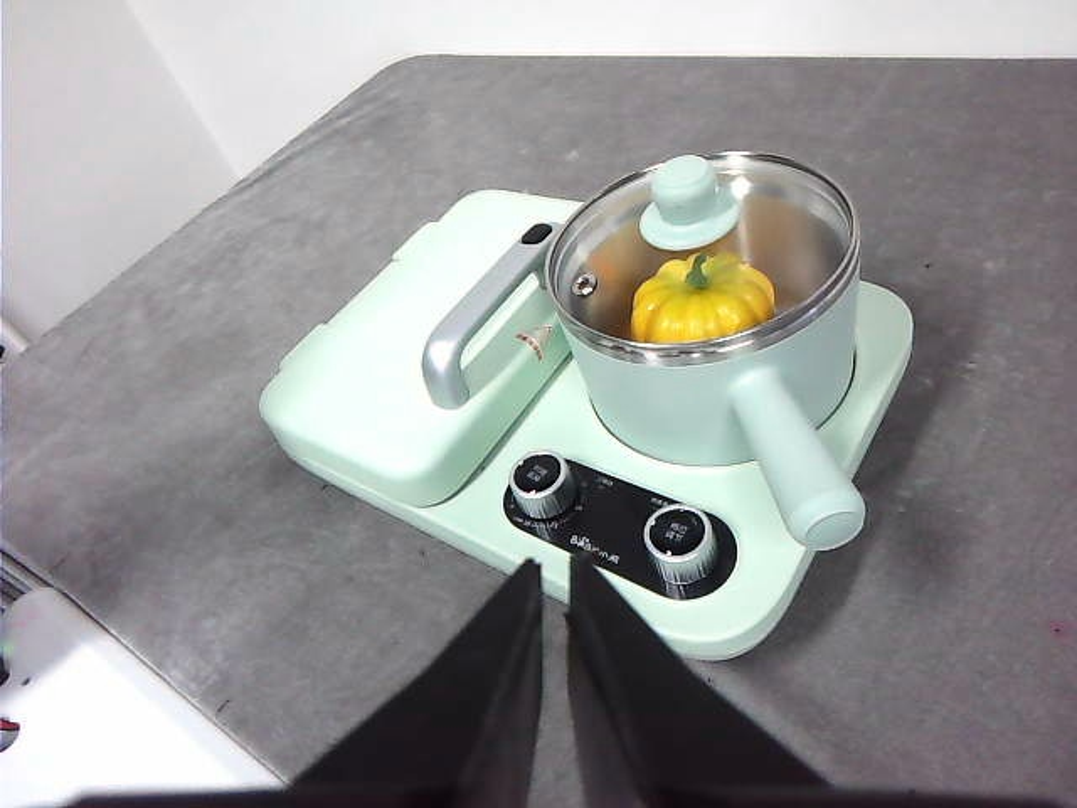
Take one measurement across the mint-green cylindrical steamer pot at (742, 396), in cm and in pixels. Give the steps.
Real span ≈ 14.4 cm
Edges: (572, 354), (853, 349)
Span in the image = sqrt((853 - 572)^2 + (354 - 349)^2) = 281 px
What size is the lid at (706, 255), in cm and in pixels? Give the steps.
Real span ≈ 15.6 cm
Edges: (552, 296), (855, 217)
Span in the image = sqrt((855 - 552)^2 + (296 - 217)^2) = 313 px
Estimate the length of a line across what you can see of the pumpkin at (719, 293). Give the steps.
Real span ≈ 7.7 cm
Edges: (634, 306), (772, 286)
Span in the image = sqrt((772 - 634)^2 + (306 - 286)^2) = 139 px
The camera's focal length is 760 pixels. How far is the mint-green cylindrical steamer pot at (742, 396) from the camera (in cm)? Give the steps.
Depth = focal length * real span / span in the image = 760 * 14.4 / 281 = 38.9 cm
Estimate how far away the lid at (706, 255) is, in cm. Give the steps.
Depth = focal length * real span / span in the image = 760 * 15.6 / 313 = 37.9 cm
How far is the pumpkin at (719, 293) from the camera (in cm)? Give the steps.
Depth = focal length * real span / span in the image = 760 * 7.7 / 139 = 42.1 cm
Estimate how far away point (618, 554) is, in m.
0.38
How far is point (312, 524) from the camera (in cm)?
52.8
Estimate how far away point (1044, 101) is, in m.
0.62
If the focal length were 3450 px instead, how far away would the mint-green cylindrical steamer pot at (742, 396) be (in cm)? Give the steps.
Depth = focal length * real span / span in the image = 3450 * 14.4 / 281 = 176.8 cm
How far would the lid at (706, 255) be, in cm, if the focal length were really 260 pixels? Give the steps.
Depth = focal length * real span / span in the image = 260 * 15.6 / 313 = 13.0 cm
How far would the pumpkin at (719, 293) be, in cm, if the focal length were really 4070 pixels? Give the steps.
Depth = focal length * real span / span in the image = 4070 * 7.7 / 139 = 225.5 cm
